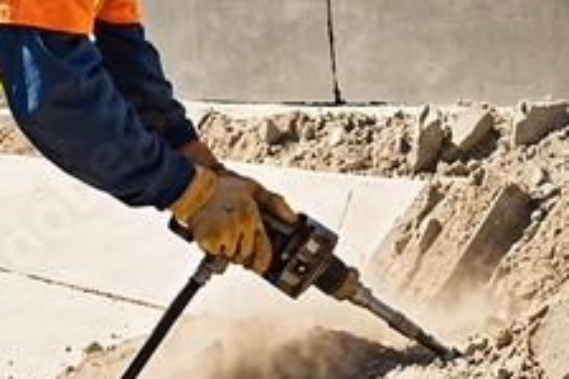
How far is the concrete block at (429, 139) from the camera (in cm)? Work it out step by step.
Opposite edges: (429, 105), (417, 173)
Physical span ≈ 33.5 cm
Span in pixels = √((429 − 417)² + (173 − 105)²) = 69 px
Focal length ≈ 920 px
Distance = focal length × physical span ÷ span in pixels = 920 × 33.5 ÷ 69 = 446.7 cm
